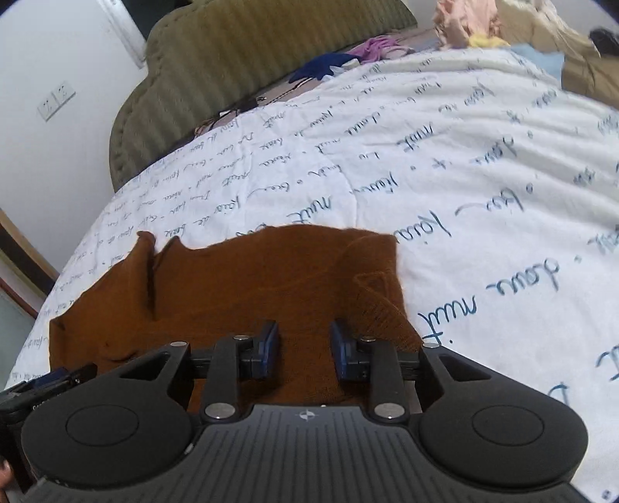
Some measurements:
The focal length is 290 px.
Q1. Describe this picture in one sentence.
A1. A two-fingered gripper is in front of a piece of brown fabric lying on a bed with a white cover printed with dark handwriting-style words.

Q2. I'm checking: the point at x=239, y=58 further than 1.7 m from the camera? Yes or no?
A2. No.

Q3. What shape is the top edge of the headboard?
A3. It is curved, sloping down at the side.

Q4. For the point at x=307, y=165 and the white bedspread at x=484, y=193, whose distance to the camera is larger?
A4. point at x=307, y=165

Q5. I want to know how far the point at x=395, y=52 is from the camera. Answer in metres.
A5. 0.751

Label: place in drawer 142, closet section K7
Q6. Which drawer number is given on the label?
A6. The label gives drawer 142.

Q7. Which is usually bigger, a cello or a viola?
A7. A cello is usually bigger than a viola.

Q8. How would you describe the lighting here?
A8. Soft, fairly even indoor light

